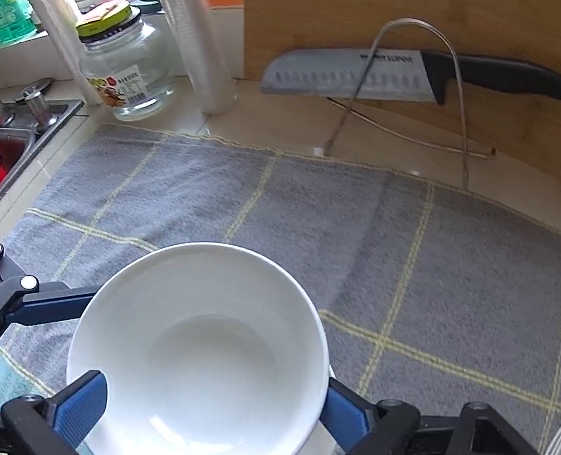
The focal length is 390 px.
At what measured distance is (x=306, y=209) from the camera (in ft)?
1.150

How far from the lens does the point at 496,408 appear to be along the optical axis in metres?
0.227

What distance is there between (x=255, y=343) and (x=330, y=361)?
0.132 metres

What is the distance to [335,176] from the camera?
37.0 cm

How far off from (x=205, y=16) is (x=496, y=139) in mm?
304

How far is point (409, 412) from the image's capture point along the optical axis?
8.7 centimetres

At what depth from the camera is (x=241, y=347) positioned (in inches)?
5.99

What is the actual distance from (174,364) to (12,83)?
0.862m

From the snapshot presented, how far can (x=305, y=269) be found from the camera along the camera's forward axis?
1.024 feet

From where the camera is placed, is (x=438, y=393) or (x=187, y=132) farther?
(x=187, y=132)

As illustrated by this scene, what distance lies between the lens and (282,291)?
14.4cm

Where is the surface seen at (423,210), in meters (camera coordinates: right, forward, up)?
(0.128, 0.336, 0.019)

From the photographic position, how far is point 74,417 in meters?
0.090

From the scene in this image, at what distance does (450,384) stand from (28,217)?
0.464 metres

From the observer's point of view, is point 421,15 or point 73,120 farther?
point 73,120

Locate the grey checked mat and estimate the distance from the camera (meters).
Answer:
(358,222), 0.335 meters

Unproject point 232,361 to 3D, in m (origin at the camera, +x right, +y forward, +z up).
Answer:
(-0.019, 0.151, -0.053)

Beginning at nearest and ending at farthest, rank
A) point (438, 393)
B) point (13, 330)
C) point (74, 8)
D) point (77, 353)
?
1. point (77, 353)
2. point (438, 393)
3. point (13, 330)
4. point (74, 8)
